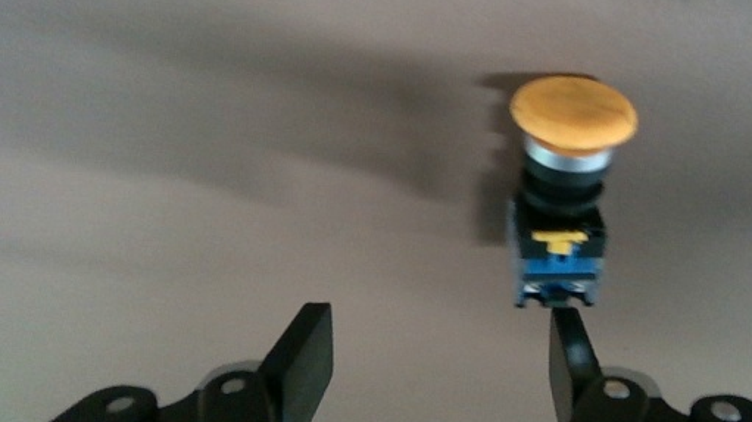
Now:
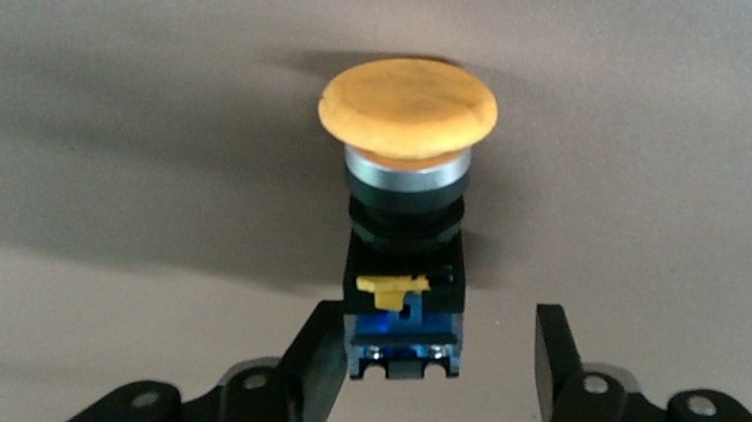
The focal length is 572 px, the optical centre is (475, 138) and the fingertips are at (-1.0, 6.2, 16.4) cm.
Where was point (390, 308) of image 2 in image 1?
[558, 253]
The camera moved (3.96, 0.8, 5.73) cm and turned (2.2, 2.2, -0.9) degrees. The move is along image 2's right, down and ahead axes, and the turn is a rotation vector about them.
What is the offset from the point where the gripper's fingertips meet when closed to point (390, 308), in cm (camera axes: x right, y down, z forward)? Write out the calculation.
Same point in image 1: (558, 253)
Lens distortion: small
Corrected for the turn = (558, 253) rotated by (-2.2, -2.2, 0.9) degrees = (534, 277)
Parallax in x = 534 - 390 = 144 px
Pixels from centre = 534 - 475 = 59 px
Depth = (focal length * move right - pixels from centre * move ahead) / parallax = (572 * 3.96 - 59 * 5.73) / 144 = (2265.12 - 338.07) / 144 = 1927.05 / 144 = 13.4 cm
Right of the camera = (x - centre x) * depth / focal length = (390 - 475) * 13.4 / 572 = -2.0 cm
Down from the camera = (y - centre y) * depth / focal length = (308 - 138) * 13.4 / 572 = 4.0 cm
Offset = (right, down, depth) - fingertips = (-2.0, 4.0, 13.4) - (-1.0, 6.2, 16.4) = (-1.0, -2.2, -3.0) cm
Between the fingers? no
